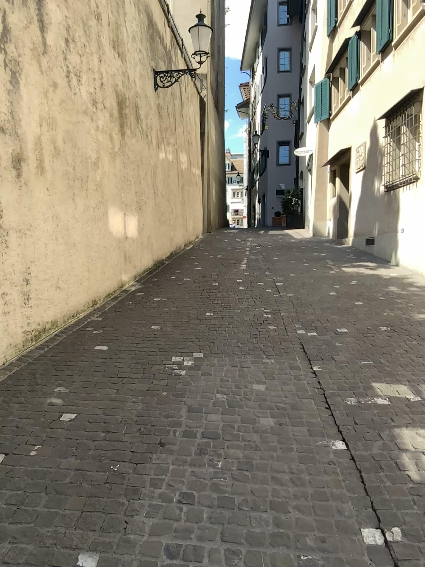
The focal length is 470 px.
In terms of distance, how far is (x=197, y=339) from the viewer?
4.77 metres

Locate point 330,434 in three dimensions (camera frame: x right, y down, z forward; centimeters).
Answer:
(72, 95, 294)

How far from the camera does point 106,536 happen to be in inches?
78.0

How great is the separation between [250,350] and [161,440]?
1.82 meters

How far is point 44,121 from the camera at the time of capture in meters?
4.70

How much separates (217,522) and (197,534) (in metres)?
0.11

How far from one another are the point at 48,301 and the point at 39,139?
1.56 metres

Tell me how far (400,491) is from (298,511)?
552 mm

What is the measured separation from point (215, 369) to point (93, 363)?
1.03 meters

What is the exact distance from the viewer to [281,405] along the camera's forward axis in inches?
130

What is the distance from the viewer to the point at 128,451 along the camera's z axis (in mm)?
2646

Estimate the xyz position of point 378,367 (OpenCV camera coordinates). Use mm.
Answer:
(1386, 720, 3969)

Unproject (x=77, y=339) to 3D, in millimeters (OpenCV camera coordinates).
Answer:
(-1335, 560, 4645)

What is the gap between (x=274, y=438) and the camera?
2.86 m

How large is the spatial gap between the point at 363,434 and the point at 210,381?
125 cm

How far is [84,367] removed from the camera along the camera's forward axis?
386cm

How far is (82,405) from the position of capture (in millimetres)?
3172

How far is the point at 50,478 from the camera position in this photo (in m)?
2.36
